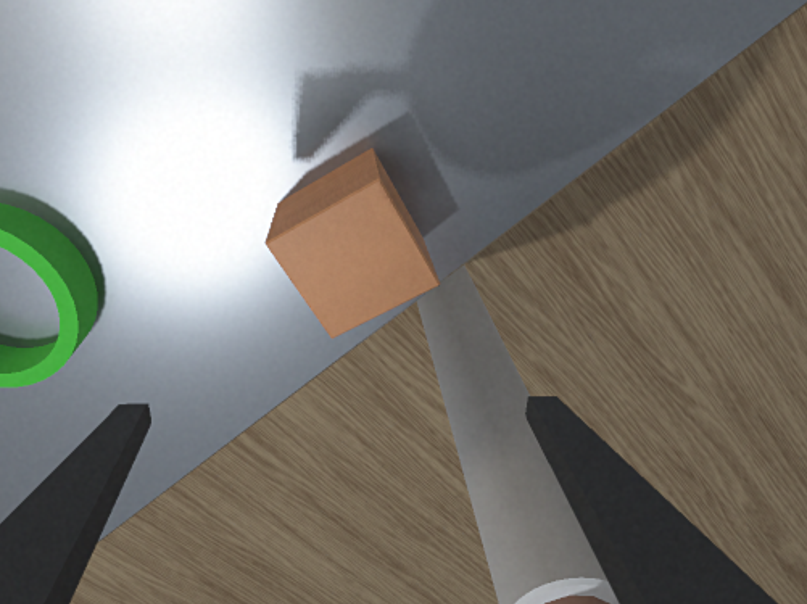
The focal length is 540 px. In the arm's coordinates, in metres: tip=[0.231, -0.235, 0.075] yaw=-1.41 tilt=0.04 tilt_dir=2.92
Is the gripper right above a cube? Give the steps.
Cube: pixel (350, 245)
Spot straight below the gripper: (338, 280)
Offset right in the picture ≈ 0.005 m
Offset up in the picture ≈ 0.015 m
Picture right, in the arm's axes = (cos(yaw), sin(yaw)) = (cos(-1.41), sin(-1.41)) = (0.160, -0.987)
Picture up, in the arm's axes = (-sin(yaw), cos(yaw)) = (0.987, 0.160)
Move = offset right × picture right + offset up × picture up = 0.005 × (0.160, -0.987) + 0.015 × (0.987, 0.160) = (0.016, -0.003) m
New position = tip + move = (0.231, -0.235) + (0.016, -0.003) = (0.247, -0.238) m
Distance to move = √(0.016² + (-0.003)²) = 0.016 m
Lined up (within 0.02 m)? 0.016 < 0.02, so yes
